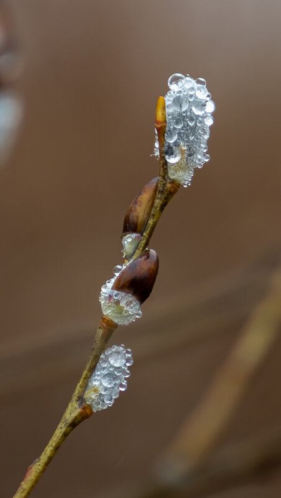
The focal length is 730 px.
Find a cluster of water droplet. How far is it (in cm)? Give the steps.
Pixel: (186, 126)
Endpoints: (184, 186), (189, 76)
Size in pixels = √((189 − 184)² + (186 − 76)²) = 110 px
Actual size ≈ 1.4 cm
Depth = focal length × actual size / size in pixels = 730 × 1.4 / 110 = 9.3 cm
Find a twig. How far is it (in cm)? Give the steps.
Pixel: (104, 326)
Endpoints: (23, 497), (163, 100)
Size in pixels = √((163 − 23)² + (497 − 100)²) = 421 px
Actual size ≈ 5.1 cm
Depth = focal length × actual size / size in pixels = 730 × 5.1 / 421 = 8.8 cm
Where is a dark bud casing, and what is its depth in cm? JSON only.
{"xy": [140, 208], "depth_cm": 9.3}
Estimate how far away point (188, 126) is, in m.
0.091
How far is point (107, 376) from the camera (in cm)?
9.6
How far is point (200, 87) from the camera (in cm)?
9.1
